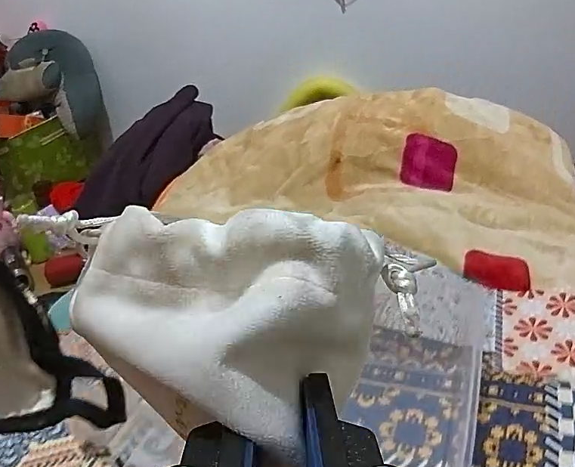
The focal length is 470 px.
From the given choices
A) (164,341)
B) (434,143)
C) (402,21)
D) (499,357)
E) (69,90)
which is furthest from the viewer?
(69,90)

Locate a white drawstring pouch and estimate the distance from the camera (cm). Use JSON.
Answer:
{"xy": [235, 297], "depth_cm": 9.3}

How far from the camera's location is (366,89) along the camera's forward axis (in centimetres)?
149.1

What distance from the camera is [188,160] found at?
935mm

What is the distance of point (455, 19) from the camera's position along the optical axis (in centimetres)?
127.8

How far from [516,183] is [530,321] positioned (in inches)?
11.54

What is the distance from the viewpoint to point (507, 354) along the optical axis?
1.303ft

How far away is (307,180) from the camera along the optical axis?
741mm

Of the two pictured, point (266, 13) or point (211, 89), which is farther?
point (211, 89)

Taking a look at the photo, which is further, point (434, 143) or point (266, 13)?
point (266, 13)

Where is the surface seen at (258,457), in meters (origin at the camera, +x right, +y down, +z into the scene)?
(-0.006, 0.045, 0.086)

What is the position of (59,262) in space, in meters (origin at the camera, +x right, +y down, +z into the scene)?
(-0.504, 0.057, 0.947)

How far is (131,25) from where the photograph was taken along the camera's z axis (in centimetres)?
158.8

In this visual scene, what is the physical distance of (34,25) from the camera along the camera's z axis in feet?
5.435

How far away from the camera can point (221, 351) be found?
0.083 metres

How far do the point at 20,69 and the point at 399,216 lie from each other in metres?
1.735

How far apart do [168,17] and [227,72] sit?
0.312 metres

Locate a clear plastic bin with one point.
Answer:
(431, 380)
